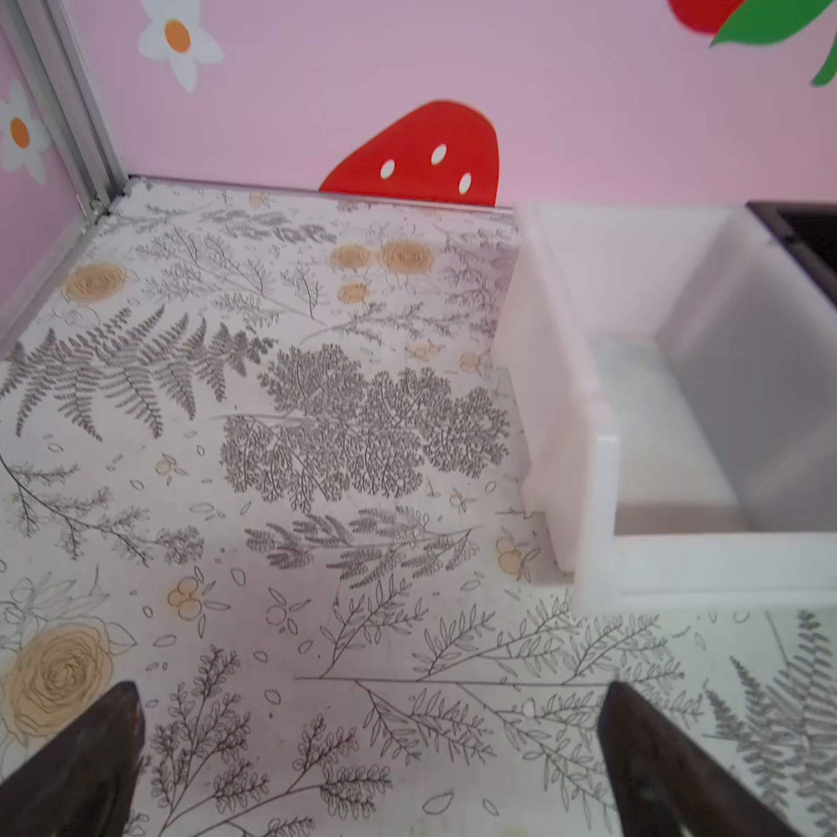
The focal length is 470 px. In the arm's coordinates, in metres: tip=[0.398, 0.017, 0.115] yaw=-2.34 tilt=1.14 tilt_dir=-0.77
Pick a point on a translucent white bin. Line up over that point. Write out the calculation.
Translucent white bin: at (730, 437)
Spot straight below the gripper: (369, 767)
Gap right in the picture ≈ 0.187 m
Gap up in the picture ≈ 0.131 m
Picture right, in the arm's axes = (cos(yaw), sin(yaw)) = (cos(-2.34), sin(-2.34)) = (-0.696, -0.718)
Picture up, in the arm's axes = (-sin(yaw), cos(yaw)) = (0.718, -0.696)
Move = gap right * picture right + gap up * picture up = 0.187 * (-0.696, -0.718) + 0.131 * (0.718, -0.696) = (-0.036, -0.225) m
New position = tip + move = (0.398, 0.017) + (-0.036, -0.225) = (0.362, -0.208) m
Distance to move = sqrt((-0.036)^2 + (-0.225)^2) = 0.228 m
Lined up to begin with (within 0.02 m)? 0.228 >= 0.02, so no
